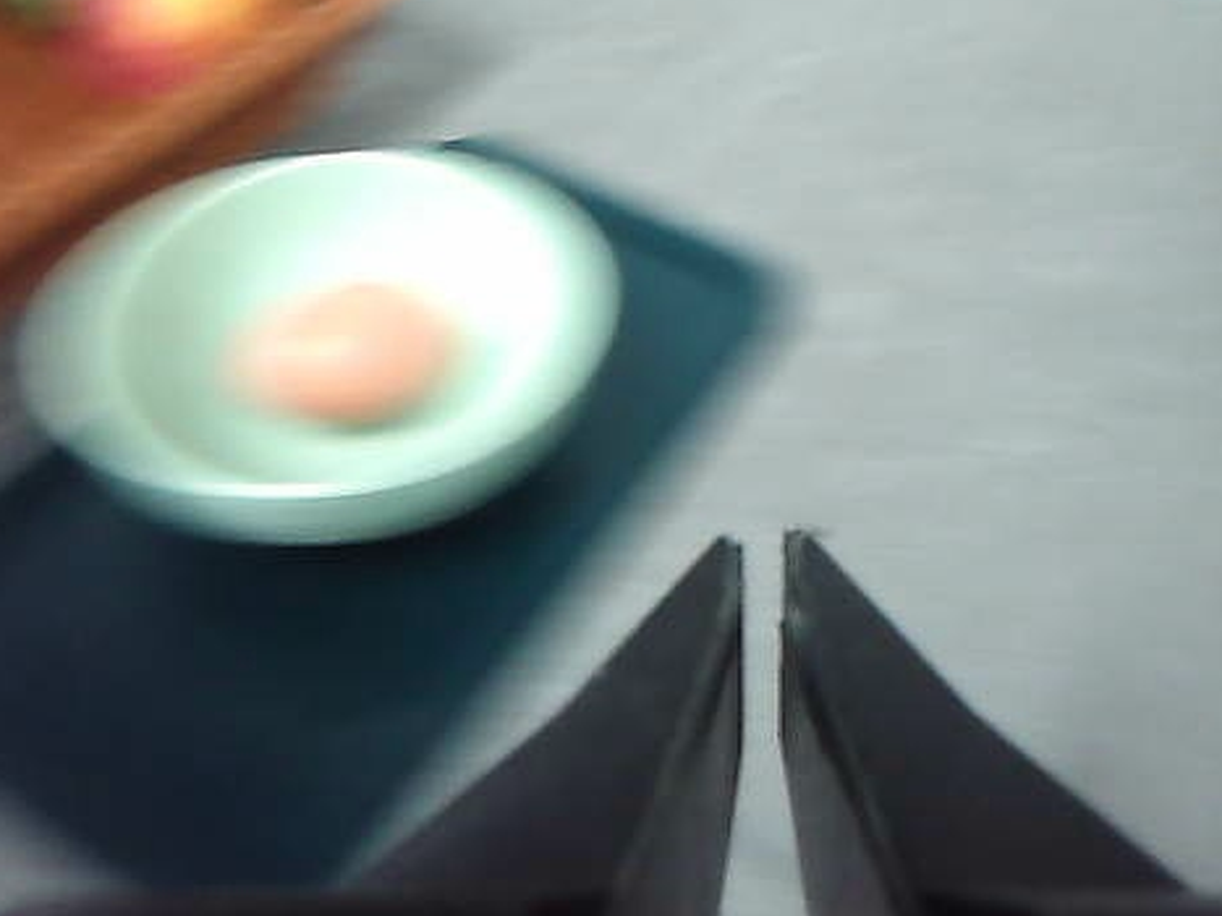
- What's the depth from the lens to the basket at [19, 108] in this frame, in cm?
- 44.7 cm
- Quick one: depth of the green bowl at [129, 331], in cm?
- 34.4 cm
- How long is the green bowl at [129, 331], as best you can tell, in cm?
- 18.6 cm
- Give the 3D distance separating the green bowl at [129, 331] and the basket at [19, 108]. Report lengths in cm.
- 16.2 cm
